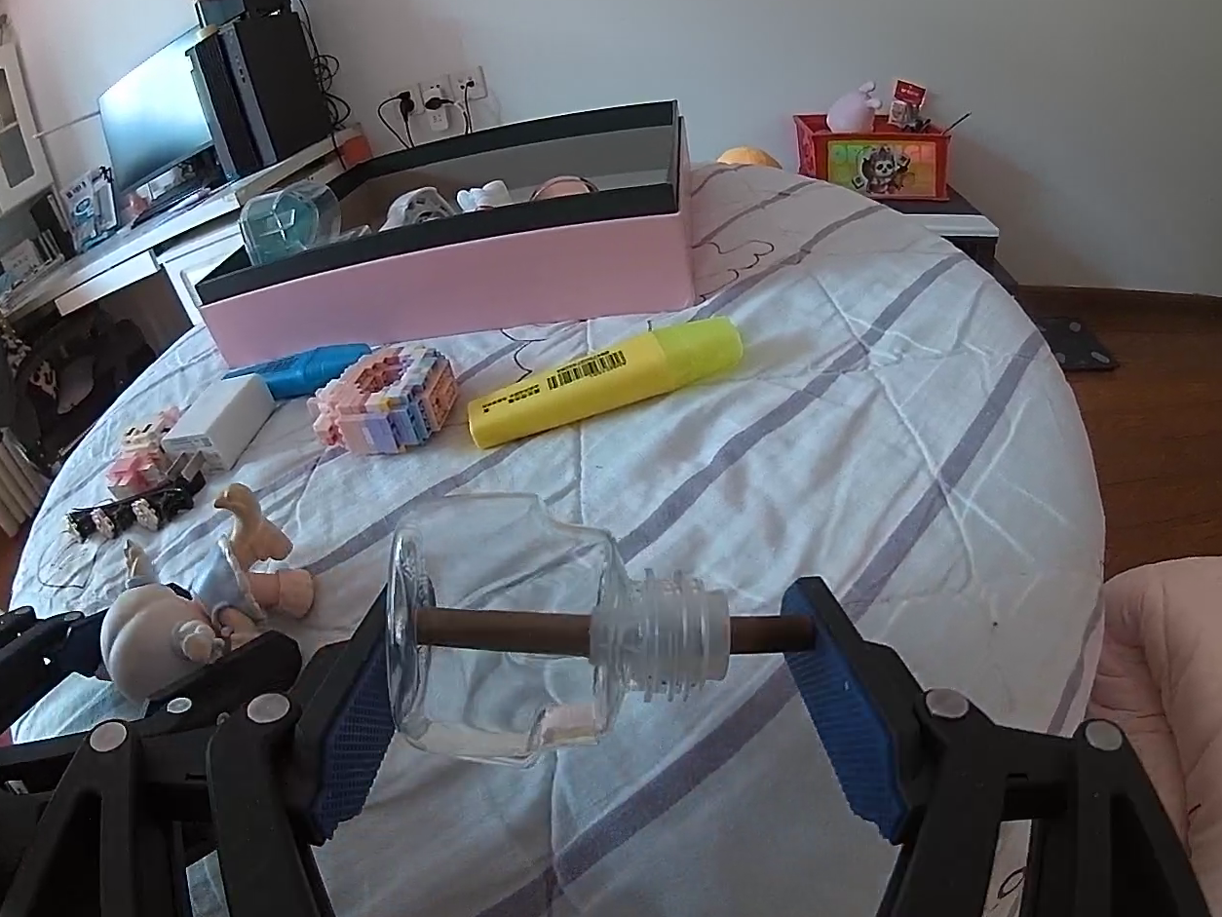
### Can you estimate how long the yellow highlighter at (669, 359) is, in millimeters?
About 102 millimetres

